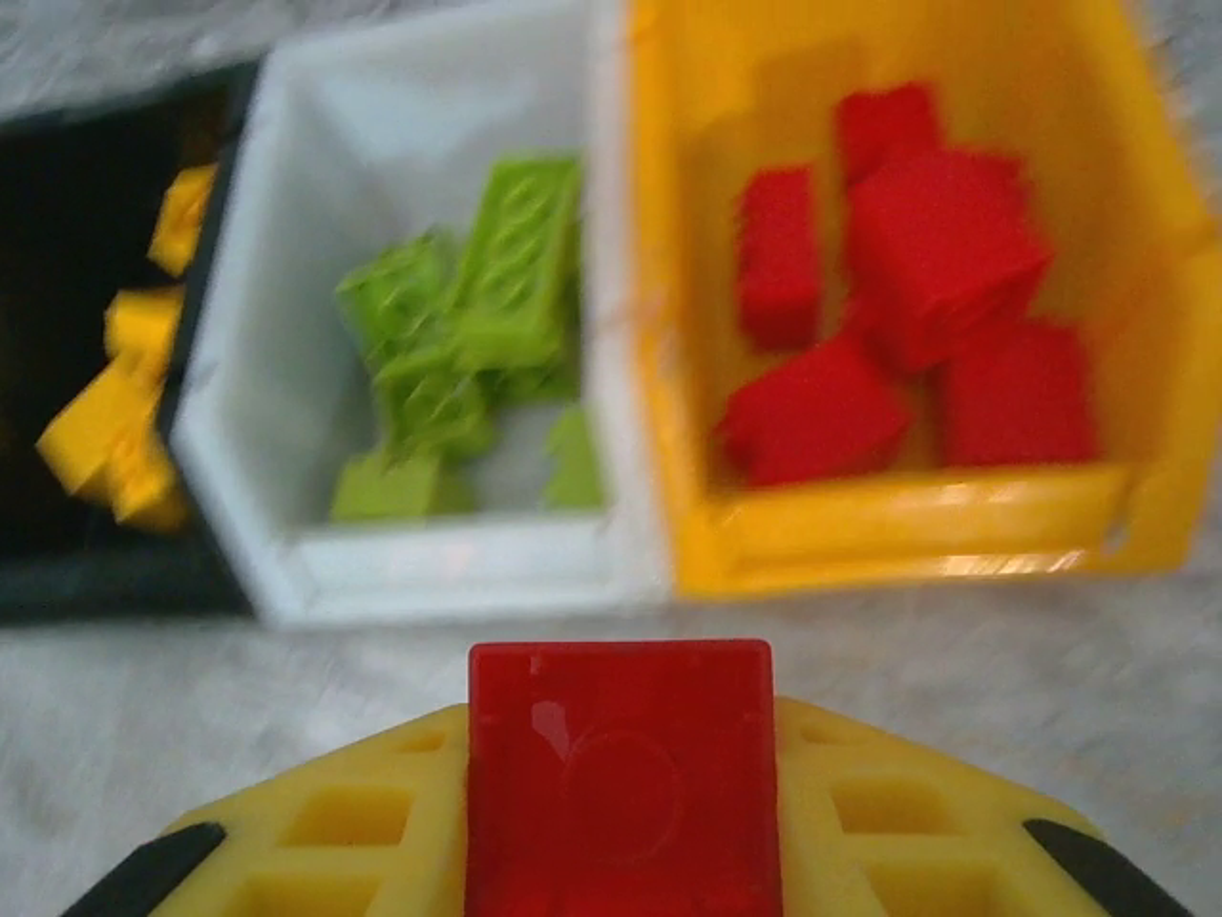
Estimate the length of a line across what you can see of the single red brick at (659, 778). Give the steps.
Real size ≈ 2.9 cm
Edges: (468, 778), (776, 778)
Apparent size = 776 - 468 = 308 px
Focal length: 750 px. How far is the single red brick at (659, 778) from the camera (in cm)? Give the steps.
Distance from the camera = focal length × real size / apparent size = 750 × 2.9 / 308 = 7.1 cm
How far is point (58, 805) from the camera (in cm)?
25.0
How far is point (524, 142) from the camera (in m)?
0.269
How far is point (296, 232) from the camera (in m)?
0.241
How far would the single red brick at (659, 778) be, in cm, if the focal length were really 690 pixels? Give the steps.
Distance from the camera = focal length × real size / apparent size = 690 × 2.9 / 308 = 6.5 cm
